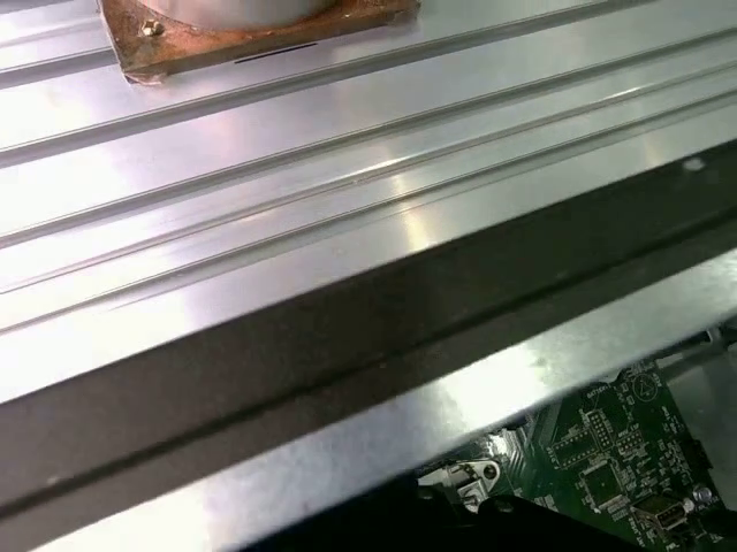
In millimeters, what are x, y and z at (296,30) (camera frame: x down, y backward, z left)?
(-131, -234, 37)

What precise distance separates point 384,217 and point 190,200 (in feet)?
0.31

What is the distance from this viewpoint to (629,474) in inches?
7.87

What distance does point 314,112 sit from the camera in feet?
0.77

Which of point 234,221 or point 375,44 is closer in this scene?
point 234,221

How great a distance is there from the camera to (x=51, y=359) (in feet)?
0.64

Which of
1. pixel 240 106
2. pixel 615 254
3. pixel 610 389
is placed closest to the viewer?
pixel 615 254

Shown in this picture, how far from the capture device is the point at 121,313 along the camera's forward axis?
0.20 m

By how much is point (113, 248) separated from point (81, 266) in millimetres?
15

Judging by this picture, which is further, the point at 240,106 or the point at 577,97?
the point at 577,97

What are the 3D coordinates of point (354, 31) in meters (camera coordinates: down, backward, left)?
(-0.137, -0.248, 0.007)

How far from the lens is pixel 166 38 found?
0.22 m

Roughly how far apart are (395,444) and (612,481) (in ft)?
0.66

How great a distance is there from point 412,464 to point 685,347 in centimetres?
25.2

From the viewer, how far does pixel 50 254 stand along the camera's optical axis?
0.656ft

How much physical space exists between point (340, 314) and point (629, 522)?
8.55 inches

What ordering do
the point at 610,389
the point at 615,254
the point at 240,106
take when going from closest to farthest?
the point at 615,254
the point at 610,389
the point at 240,106

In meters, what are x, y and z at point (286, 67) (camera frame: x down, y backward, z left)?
(-0.113, -0.238, 0.042)

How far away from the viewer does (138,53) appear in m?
0.22

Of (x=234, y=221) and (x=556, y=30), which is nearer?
(x=234, y=221)

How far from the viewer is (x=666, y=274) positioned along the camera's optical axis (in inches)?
1.96

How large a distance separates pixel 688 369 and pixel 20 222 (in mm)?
327

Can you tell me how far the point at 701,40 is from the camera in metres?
0.28
